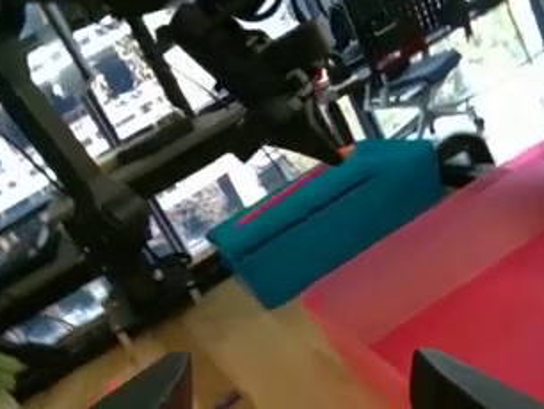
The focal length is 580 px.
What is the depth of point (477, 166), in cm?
65.5
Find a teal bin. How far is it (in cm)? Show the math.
Pixel: (304, 230)
Edges: (234, 275), (430, 145)
Apparent span = sqrt((430 - 234)^2 + (275 - 145)^2) = 235 px
Real span: about 25.4 cm
Distance = focal length * real span / apparent span = 580 * 25.4 / 235 = 62.7 cm
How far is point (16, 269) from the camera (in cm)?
112.2
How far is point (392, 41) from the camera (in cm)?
225.0
